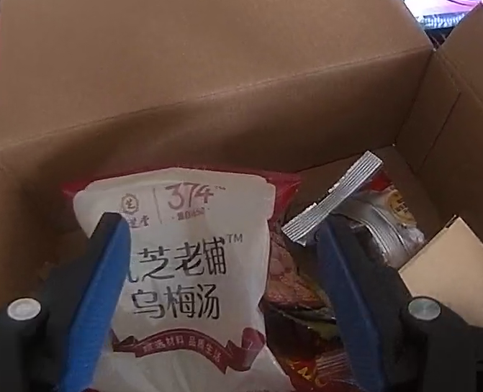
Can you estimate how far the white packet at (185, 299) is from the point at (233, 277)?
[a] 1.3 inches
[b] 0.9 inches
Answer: b
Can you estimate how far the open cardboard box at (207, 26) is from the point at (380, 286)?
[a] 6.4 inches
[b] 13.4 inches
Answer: a
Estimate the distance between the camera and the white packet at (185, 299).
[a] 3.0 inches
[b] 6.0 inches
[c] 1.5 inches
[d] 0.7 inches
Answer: b
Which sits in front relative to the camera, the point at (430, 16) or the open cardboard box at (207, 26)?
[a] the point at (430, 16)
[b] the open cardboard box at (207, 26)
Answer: b
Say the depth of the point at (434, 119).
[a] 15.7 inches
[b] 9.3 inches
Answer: b
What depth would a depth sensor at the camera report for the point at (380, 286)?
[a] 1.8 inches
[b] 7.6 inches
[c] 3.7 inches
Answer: c
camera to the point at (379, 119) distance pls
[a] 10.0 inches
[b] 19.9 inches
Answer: a
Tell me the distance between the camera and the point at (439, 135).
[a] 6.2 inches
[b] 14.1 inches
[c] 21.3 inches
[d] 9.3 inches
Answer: d
